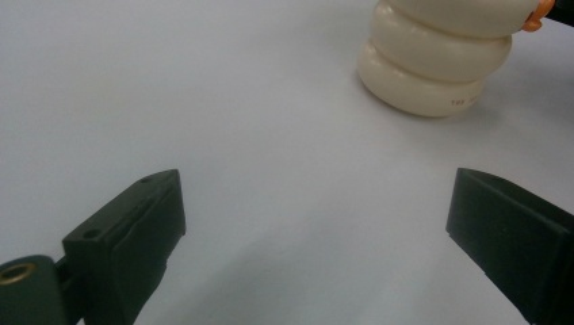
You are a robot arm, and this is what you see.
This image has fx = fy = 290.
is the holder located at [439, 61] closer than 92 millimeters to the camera Nope.
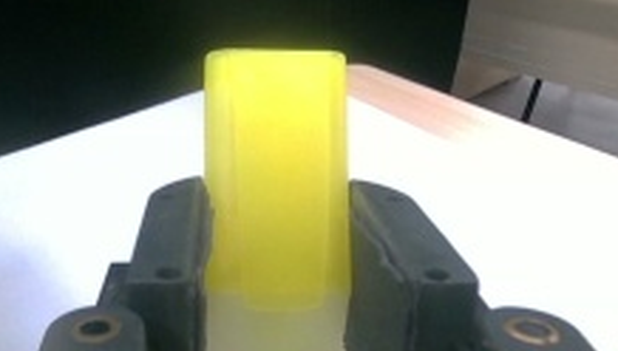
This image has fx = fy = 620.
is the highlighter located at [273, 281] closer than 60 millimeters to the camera Nope.
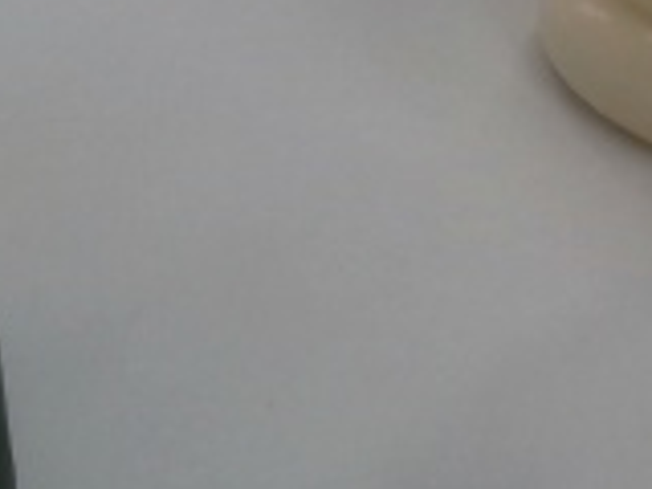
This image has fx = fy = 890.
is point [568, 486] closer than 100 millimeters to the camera Nope.
